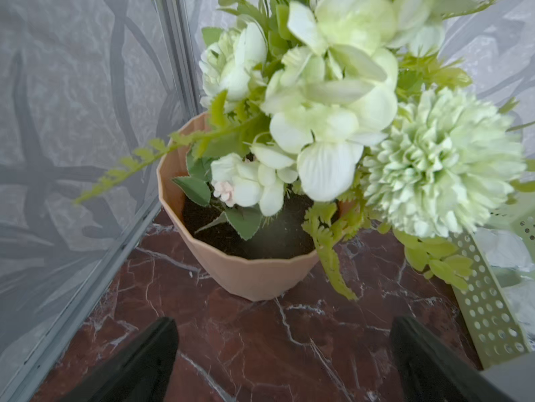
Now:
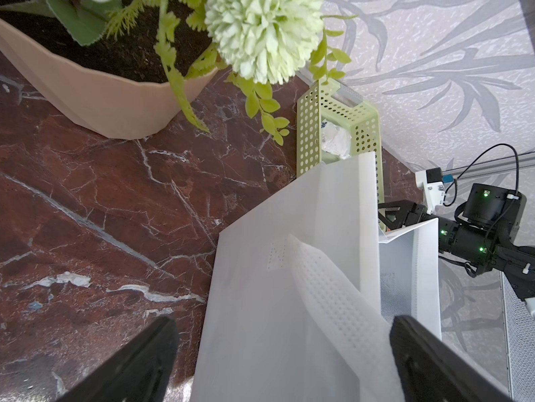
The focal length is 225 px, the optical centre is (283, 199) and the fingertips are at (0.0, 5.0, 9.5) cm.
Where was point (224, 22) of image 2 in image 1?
[392, 190]
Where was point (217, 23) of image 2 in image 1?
[381, 193]
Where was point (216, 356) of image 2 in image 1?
out of view
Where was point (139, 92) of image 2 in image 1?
[289, 266]
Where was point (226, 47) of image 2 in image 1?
[396, 213]
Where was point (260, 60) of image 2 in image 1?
[446, 215]
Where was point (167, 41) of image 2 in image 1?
[321, 224]
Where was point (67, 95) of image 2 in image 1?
[230, 279]
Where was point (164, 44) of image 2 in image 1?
[318, 226]
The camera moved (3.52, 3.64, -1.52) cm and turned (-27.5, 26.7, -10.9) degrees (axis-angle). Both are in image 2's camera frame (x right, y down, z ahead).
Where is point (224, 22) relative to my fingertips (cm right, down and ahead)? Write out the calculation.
Match in image 1: (392, 190)
Lens distortion: small
Without the rotation = (392, 190) rotated by (27.5, -26.7, 10.9) degrees = (295, 89)
Disparity in x = 295 - 224 = 71 px
Pixels from centre = 295 - 283 = 12 px
Depth = (focal length × move right - pixels from centre × move ahead) / disparity = (225 × 3.52 - 12 × (-1.52)) / 71 = (792 - (-18.24)) / 71 = 810.24 / 71 = 11.4 cm
Right of the camera ≈ -3.0 cm
Down from the camera ≈ -8.4 cm
Offset = (right, down, depth) - fingertips = (-3.0, -8.4, 11.4) - (0.0, 5.0, 9.5) = (-3.0, -13.4, 1.9) cm
If I closed now, would that point be between the fingertips? no
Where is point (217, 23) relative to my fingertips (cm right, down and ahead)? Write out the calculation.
Match in image 1: (381, 193)
Lens distortion: small
Without the rotation = (381, 193) rotated by (27.5, -26.7, 10.9) degrees = (284, 89)
Disparity in x = 284 - 217 = 67 px
Pixels from centre = 284 - 283 = 1 px
Depth = (focal length × move right - pixels from centre × move ahead) / disparity = (225 × 3.52 - 1 × (-1.52)) / 67 = (792 - (-1.52)) / 67 = 793.52 / 67 = 11.8 cm
Right of the camera ≈ -3.5 cm
Down from the camera ≈ -8.6 cm
Offset = (right, down, depth) - fingertips = (-3.5, -8.6, 11.8) - (0.0, 5.0, 9.5) = (-3.5, -13.6, 2.3) cm
If I closed now, would that point be between the fingertips? no
